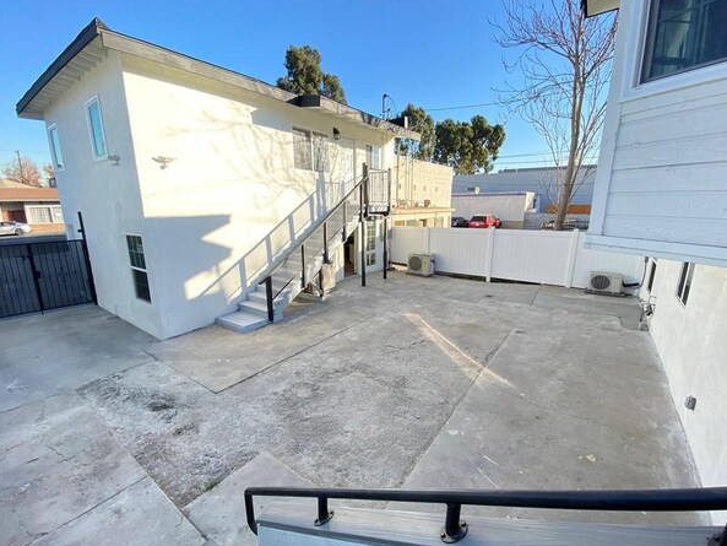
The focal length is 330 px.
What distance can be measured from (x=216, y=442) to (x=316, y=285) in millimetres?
4885

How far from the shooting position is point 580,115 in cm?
995

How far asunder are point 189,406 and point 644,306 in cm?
855

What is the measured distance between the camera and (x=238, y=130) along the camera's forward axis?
6812mm

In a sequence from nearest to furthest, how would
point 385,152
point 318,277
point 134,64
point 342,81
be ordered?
point 134,64
point 318,277
point 385,152
point 342,81

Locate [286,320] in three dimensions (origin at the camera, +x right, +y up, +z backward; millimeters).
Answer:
(-1623, -1013, -6911)

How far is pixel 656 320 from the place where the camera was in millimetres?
5312

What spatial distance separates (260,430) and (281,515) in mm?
2002

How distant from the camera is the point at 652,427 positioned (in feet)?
10.9

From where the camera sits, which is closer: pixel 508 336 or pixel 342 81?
pixel 508 336

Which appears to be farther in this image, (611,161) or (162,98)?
(162,98)

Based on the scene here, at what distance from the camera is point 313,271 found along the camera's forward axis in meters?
7.80

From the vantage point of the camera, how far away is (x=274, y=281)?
296 inches

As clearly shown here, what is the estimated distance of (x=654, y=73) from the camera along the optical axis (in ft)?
7.51

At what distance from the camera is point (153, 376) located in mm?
4772

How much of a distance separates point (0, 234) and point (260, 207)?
2842 centimetres

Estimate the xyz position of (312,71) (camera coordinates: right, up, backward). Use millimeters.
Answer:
(-3132, 12366, -20255)

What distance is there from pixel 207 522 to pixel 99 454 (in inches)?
63.4

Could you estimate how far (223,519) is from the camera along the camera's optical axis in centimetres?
252

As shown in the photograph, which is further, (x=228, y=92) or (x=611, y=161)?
(x=228, y=92)

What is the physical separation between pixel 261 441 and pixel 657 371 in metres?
5.28

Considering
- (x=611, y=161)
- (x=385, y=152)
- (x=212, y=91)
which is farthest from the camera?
(x=385, y=152)

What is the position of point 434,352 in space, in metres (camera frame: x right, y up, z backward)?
(1.16, -1.29, -5.23)
